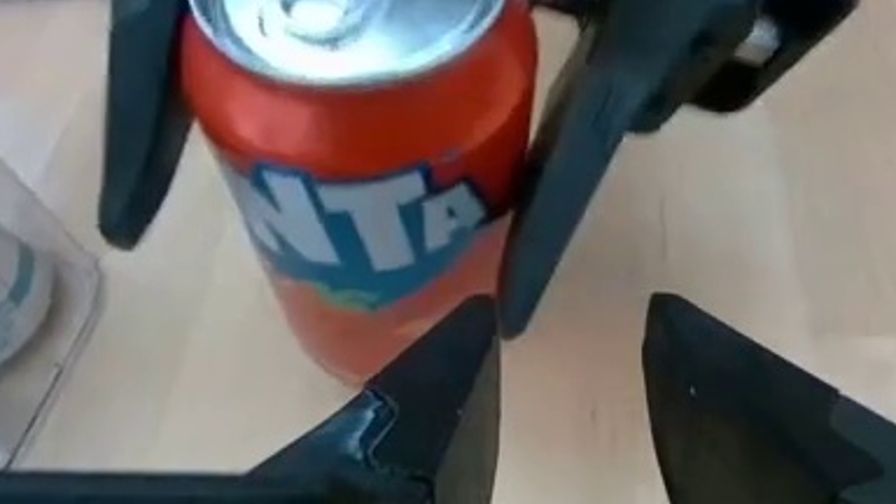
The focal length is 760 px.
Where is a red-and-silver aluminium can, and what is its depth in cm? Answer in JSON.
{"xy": [358, 29], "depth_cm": 11.0}
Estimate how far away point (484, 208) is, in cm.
13.2
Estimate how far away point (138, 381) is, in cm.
23.5
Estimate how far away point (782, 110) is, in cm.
24.0
